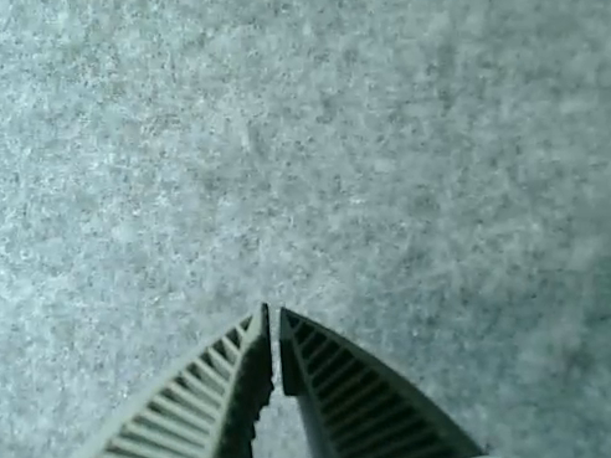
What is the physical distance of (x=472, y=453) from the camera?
83 mm

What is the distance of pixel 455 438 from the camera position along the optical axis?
86 millimetres

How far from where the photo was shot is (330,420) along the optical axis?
93 mm

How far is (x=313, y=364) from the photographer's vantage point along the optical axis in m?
0.109

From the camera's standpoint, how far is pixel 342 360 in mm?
108

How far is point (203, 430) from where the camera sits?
0.091m

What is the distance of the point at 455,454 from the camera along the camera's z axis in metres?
0.083

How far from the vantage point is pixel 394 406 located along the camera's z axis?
9.4cm

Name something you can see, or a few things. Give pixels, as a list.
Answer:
- grey counter [445, 113]
